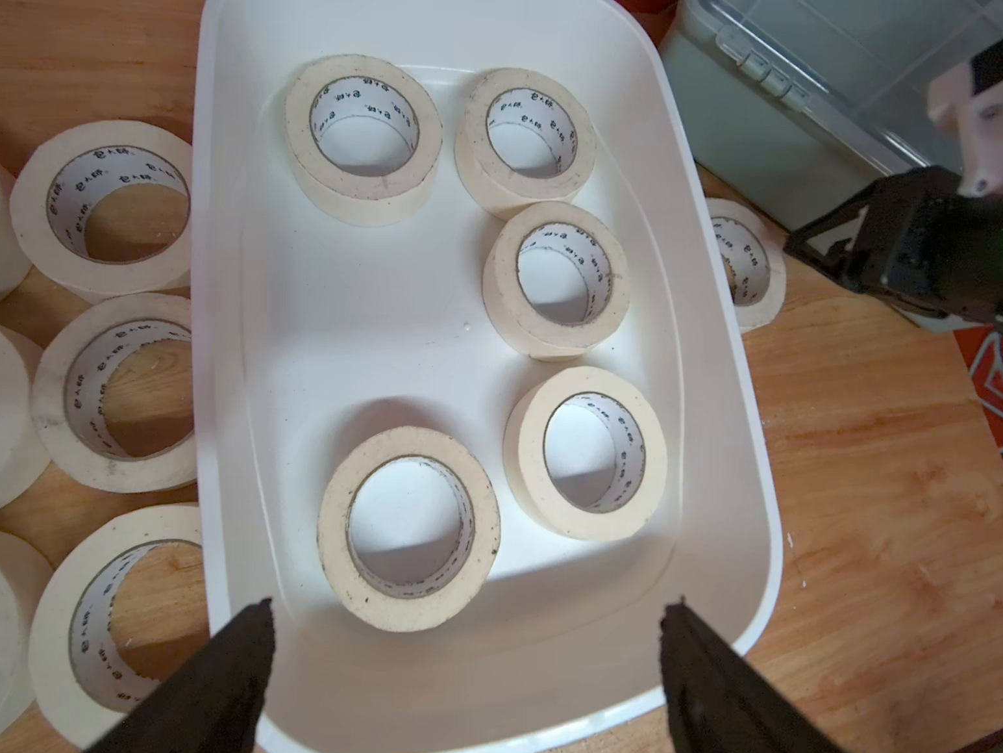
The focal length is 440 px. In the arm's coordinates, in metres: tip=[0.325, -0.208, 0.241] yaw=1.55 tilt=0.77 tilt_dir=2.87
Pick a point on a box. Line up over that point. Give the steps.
Box: pixel (734, 486)
Where the gripper would land: (386, 544)
Error right in the picture ≈ 0.227 m
Error up in the picture ≈ 0.035 m
Picture right, in the arm's axes = (cos(yaw), sin(yaw)) = (cos(1.55), sin(1.55)) = (0.021, 1.000)
Picture up, in the arm's axes = (-sin(yaw), cos(yaw)) = (-1.000, 0.021)
Move = error right × picture right + error up × picture up = 0.227 × (0.021, 1.000) + 0.035 × (-1.000, 0.021) = (-0.030, 0.228) m
New position = tip + move = (0.325, -0.208) + (-0.030, 0.228) = (0.295, 0.020) m
Length of the move = √((-0.030)² + 0.228²) = 0.230 m
Lined up already (within 0.02 m)? 0.230 ≥ 0.02, so no
